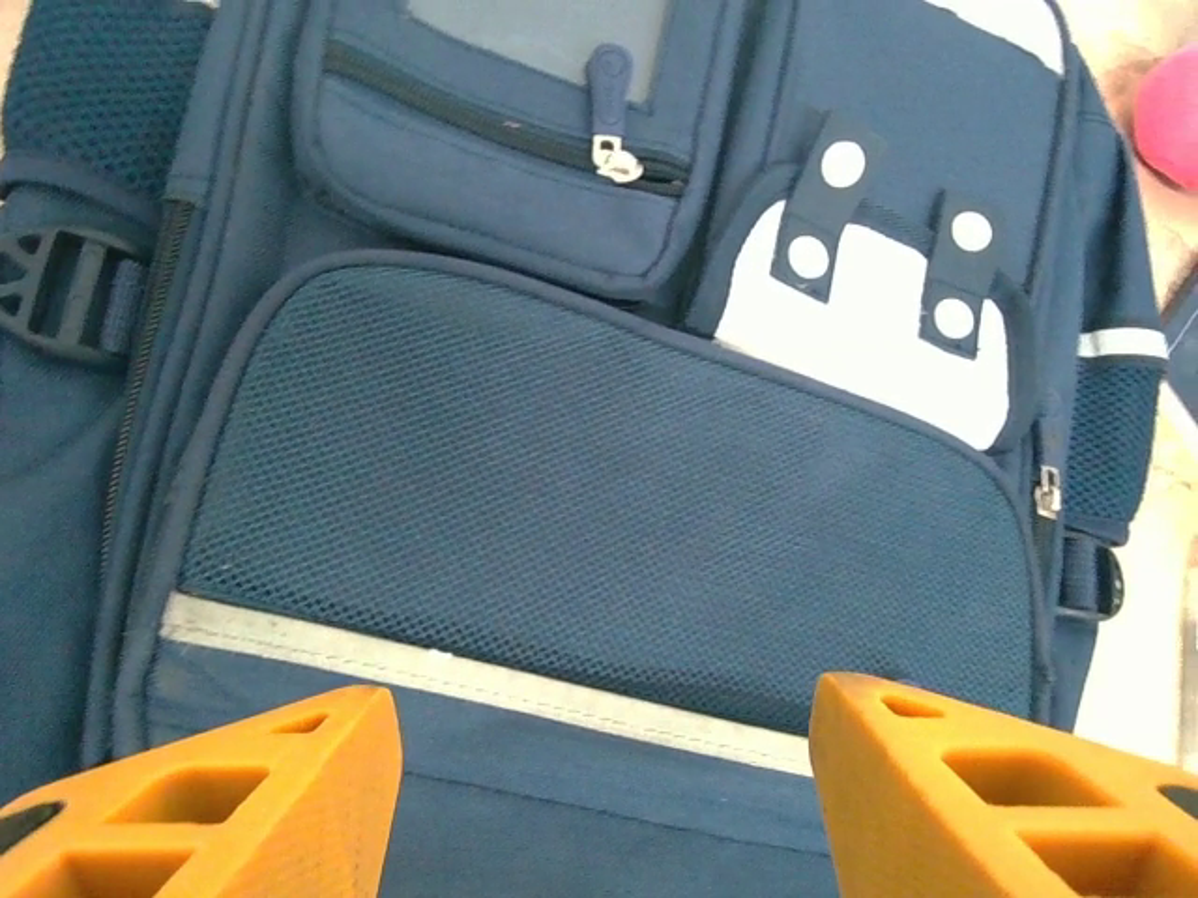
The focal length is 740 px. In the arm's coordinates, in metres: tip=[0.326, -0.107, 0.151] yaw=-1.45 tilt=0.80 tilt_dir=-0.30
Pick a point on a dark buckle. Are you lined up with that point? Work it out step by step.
Dark buckle: at (57, 270)
Spot straight below the gripper: (467, 684)
Gap right in the image ~ -0.099 m
Gap up in the image ~ 0.095 m
Image right, in the arm's axes = (cos(yaw), sin(yaw)) = (cos(-1.45), sin(-1.45)) = (0.121, -0.993)
Image up, in the arm's axes = (-sin(yaw), cos(yaw)) = (0.993, 0.121)
Move = gap right * image right + gap up * image up = -0.099 * (0.121, -0.993) + 0.095 * (0.993, 0.121) = (0.082, 0.110) m
Target = tip + move = (0.326, -0.107) + (0.082, 0.110) = (0.408, 0.003) m
Length of the move = sqrt(0.082**2 + 0.110**2) = 0.137 m
Lined up (within 0.02 m)? 0.137 >= 0.02, so no
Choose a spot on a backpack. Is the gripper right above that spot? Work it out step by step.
Backpack: at (584, 375)
Spot straight below the gripper: (467, 684)
Gap right in the image ~ 0.028 m
Gap up in the image ~ 0.078 m
Image right, in the arm's axes = (cos(yaw), sin(yaw)) = (cos(-1.45), sin(-1.45)) = (0.121, -0.993)
Image up, in the arm's axes = (-sin(yaw), cos(yaw)) = (0.993, 0.121)
Move = gap right * image right + gap up * image up = 0.028 * (0.121, -0.993) + 0.078 * (0.993, 0.121) = (0.081, -0.018) m
Target = tip + move = (0.326, -0.107) + (0.081, -0.018) = (0.407, -0.125) m
Length of the move = sqrt(0.081**2 + (-0.018)**2) = 0.083 m
Lined up (within 0.02 m)? 0.083 >= 0.02, so no
